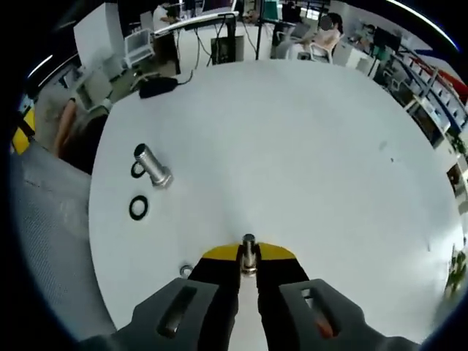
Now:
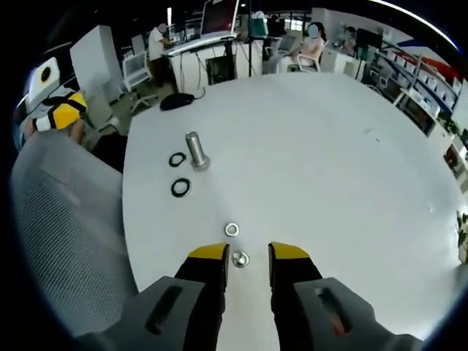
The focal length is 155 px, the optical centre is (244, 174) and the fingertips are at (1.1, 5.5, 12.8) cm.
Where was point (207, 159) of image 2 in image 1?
[167, 174]
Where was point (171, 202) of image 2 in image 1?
[129, 224]
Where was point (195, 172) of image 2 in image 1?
[154, 190]
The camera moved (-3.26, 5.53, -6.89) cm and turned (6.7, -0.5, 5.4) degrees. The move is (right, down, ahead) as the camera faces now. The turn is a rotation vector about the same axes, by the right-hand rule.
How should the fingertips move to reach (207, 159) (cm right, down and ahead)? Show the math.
Match in image 1: (167, 174)
Lens distortion: small
With the camera's turn undone = (167, 174) rotated by (-6.7, 0.5, -5.4) degrees = (169, 199)
Parallax in y = 199 - 159 = 40 px
Pixels from centre = 199 - 174 = 25 px
Depth = (focal length * move down - pixels from centre * move ahead) / parallax = (155 * 5.53 - 25 * (-6.89)) / 40 = (857.15 - (-172.25)) / 40 = 1029.4 / 40 = 25.7 cm
Right of the camera ≈ -6.3 cm
Down from the camera ≈ -2.7 cm
Offset = (right, down, depth) - fingertips = (-6.3, -2.7, 25.7) - (1.1, 5.5, 12.8) = (-7.4, -8.2, 12.9) cm
Would the fingertips close on that exact spot? no
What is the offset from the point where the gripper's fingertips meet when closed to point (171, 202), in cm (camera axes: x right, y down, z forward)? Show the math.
Match in image 1: (129, 224)
Lens distortion: too large to triangulate
Depth by eye ≈ 21.7 cm
Right of the camera ≈ -11.2 cm
Down from the camera ≈ 4.3 cm
Offset = (right, down, depth) - fingertips = (-11.2, 4.3, 21.7) - (1.1, 5.5, 12.8) = (-12.3, -1.2, 8.9) cm
Would the fingertips close on that exact spot? no
